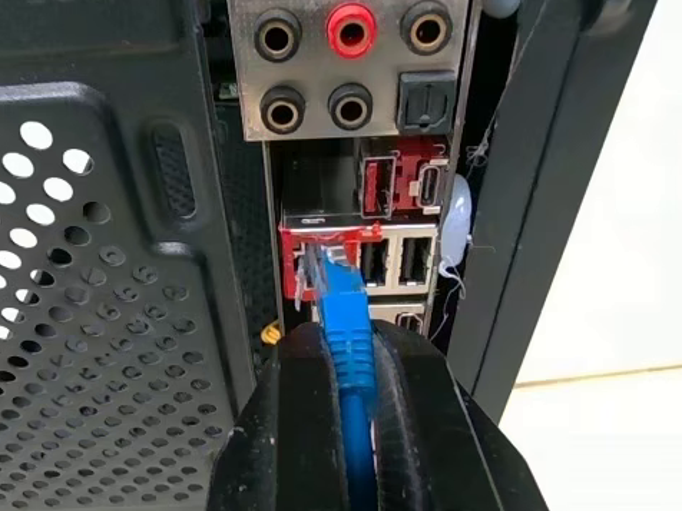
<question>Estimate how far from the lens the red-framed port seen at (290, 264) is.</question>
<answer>approx. 11.9 centimeters</answer>
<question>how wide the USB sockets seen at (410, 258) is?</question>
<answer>approx. 1.5 centimeters</answer>
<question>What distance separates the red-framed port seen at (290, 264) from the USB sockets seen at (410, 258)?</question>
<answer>approx. 2.6 centimeters</answer>
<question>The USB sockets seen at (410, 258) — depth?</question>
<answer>approx. 12.0 centimeters</answer>
